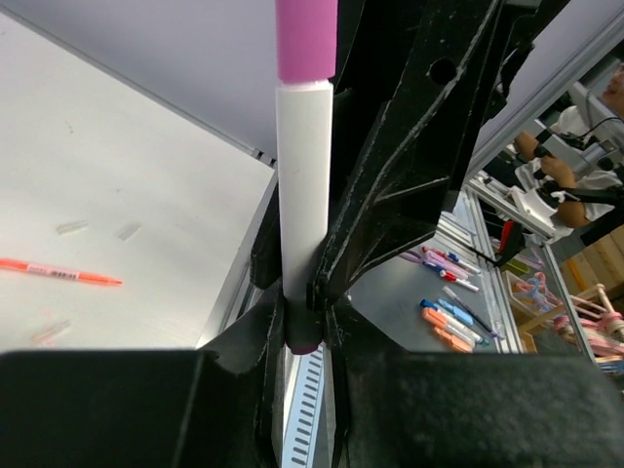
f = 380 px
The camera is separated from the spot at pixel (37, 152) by 50 cm.
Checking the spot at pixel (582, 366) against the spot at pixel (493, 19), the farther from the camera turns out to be the spot at pixel (493, 19).
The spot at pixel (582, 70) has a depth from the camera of 64 cm.
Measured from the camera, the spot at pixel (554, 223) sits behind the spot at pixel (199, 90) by 62 cm.
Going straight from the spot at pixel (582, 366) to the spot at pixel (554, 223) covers 161 cm.
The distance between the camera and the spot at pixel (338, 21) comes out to 13 cm.
